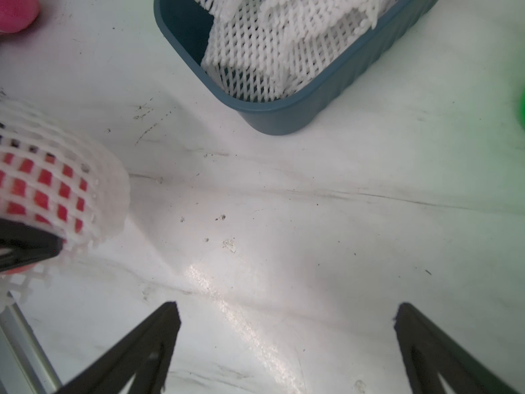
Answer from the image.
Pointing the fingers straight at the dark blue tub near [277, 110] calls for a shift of 7 millimetres to the left and 67 millimetres up.
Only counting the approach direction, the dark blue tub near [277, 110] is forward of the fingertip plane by 92 millimetres.
